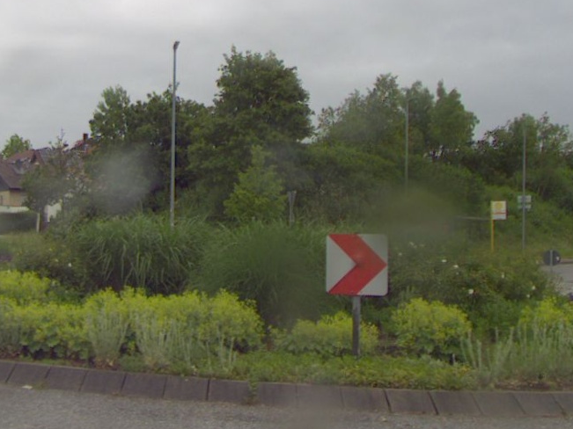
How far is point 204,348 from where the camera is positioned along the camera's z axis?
8.03m

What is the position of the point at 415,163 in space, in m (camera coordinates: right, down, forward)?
(7.67, -3.11, 57.87)

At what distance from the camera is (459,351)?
856cm

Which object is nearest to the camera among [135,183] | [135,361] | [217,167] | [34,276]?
[135,361]

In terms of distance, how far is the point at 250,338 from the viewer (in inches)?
339

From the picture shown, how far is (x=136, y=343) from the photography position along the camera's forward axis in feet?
24.1

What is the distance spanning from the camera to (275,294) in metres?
10.0

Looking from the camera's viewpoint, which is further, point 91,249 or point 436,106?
point 436,106

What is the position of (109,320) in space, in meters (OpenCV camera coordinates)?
(-1.57, 0.92, 7.65)

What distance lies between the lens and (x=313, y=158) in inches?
2029

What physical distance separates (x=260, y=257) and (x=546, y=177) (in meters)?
71.3

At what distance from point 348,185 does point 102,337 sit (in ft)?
142

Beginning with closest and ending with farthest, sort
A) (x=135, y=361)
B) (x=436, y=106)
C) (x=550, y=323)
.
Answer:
(x=135, y=361) < (x=550, y=323) < (x=436, y=106)

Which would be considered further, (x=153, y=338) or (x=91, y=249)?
(x=91, y=249)

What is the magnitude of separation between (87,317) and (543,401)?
380cm

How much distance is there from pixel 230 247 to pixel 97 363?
332 cm

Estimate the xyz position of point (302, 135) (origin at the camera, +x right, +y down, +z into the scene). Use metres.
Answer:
(0.83, -4.85, 57.66)

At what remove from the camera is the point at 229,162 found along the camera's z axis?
4538 centimetres

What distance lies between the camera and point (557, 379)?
7716 mm

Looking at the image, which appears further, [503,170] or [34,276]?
[503,170]

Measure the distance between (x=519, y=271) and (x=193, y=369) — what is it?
892cm

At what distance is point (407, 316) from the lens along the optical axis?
31.0ft

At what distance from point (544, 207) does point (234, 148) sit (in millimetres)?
35667
